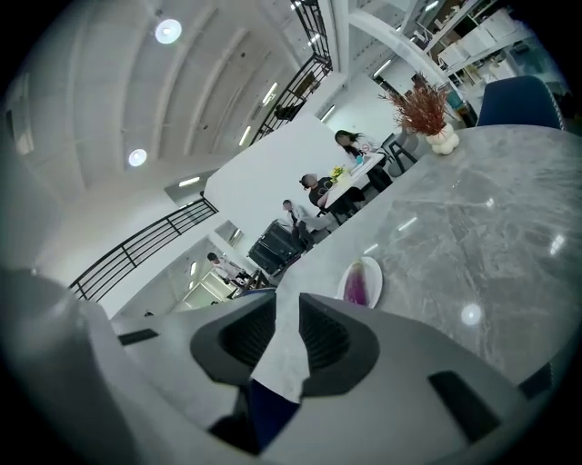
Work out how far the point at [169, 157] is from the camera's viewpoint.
4.38 m
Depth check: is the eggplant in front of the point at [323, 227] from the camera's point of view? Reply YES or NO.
YES
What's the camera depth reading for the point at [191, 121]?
3.93 m
